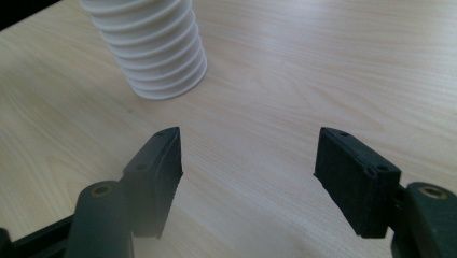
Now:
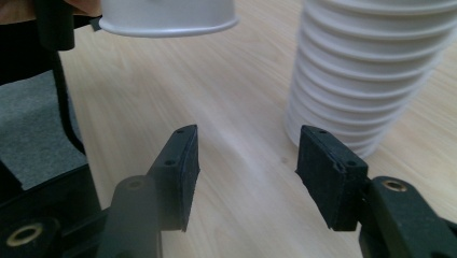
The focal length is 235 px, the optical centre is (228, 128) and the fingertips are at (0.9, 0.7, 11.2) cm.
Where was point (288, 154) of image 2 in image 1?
[134, 105]
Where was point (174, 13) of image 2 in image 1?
out of view
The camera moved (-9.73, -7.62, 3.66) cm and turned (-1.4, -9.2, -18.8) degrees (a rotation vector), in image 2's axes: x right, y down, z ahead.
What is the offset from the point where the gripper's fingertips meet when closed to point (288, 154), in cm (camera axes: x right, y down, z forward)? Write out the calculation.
In image 1: (134, 105)
Lens distortion: small
Without the rotation = (134, 105) rotated by (1.4, 9.2, 18.8) degrees = (187, 79)
Shift in x = 187 - 288 = -101 px
Pixels from centre = 187 - 228 = -41 px
Depth = (focal length * move right - pixels from centre * move ahead) / shift = (235 * (-9.73) - (-41) * 3.66) / (-101) = (-2286.55 - (-150.06)) / (-101) = -2136.49 / (-101) = 21.2 cm
Right of the camera = (x - centre x) * depth / focal length = (288 - 228) * 21.2 / 235 = 5.4 cm
Down from the camera = (y - centre y) * depth / focal length = (154 - 128) * 21.2 / 235 = 2.3 cm
Offset = (right, down, depth) - fingertips = (5.4, 2.3, 21.2) - (0.9, 0.7, 11.2) = (4.5, 1.6, 10.0) cm
Would the fingertips close on that exact spot? no
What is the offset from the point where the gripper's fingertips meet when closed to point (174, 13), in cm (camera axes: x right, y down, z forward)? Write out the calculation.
In image 1: out of view, so can't triangulate
Depth by eye ~ 11.8 cm
Right of the camera = (x - centre x) * depth / focal length = (174 - 228) * 11.8 / 235 = -2.7 cm
Down from the camera = (y - centre y) * depth / focal length = (13 - 128) * 11.8 / 235 = -5.8 cm
Offset = (right, down, depth) - fingertips = (-2.7, -5.8, 11.8) - (0.9, 0.7, 11.2) = (-3.6, -6.5, 0.6) cm
Would the fingertips close on that exact spot? no
